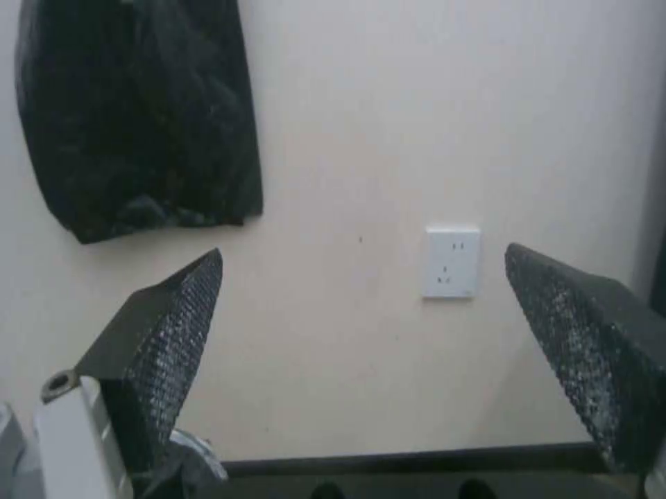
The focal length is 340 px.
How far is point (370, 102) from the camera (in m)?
0.50
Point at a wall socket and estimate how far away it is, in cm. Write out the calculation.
Pixel: (451, 261)
Opposite edges: (422, 260), (480, 262)
Size in pixels = sqrt((480 - 422)**2 + (262 - 260)**2) = 58 px
Physical size ~ 10.2 cm
Depth = focal length * physical size / size in pixels = 340 * 10.2 / 58 = 59.8 cm
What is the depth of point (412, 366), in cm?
63.4
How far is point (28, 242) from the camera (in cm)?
53.5
